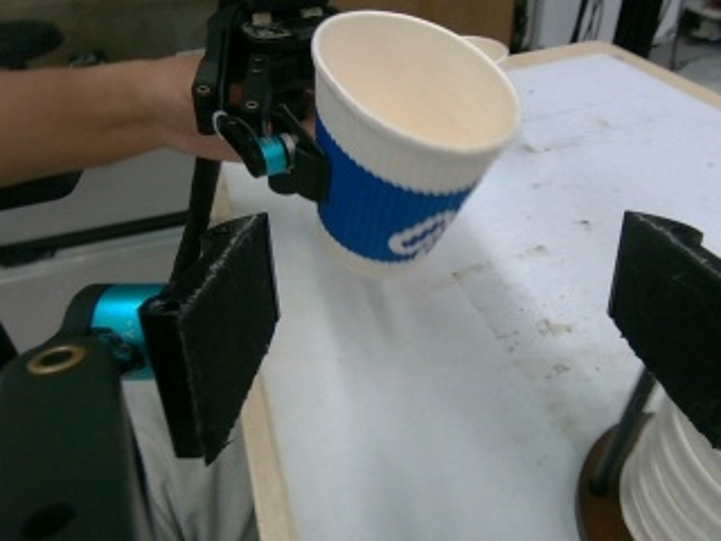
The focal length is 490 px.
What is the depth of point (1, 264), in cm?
141.9
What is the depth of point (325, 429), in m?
0.262
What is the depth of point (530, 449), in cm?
24.8
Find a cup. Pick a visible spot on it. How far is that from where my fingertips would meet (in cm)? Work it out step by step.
Where the fingertips would meet: pixel (444, 298), depth ~ 11.2 cm
Cup: pixel (417, 100), depth ~ 20.3 cm
Ahead = object depth - fingertip depth = 20.3 - 11.2 = 9.1 cm
Right of the fingertips ~ -0.4 cm
Down from the fingertips ~ -7.7 cm
Total distance = sqrt(ahead**2 + right**2 + down**2) = sqrt(9.1**2 + (-0.4)**2 + (-7.7)**2) = 11.9 cm
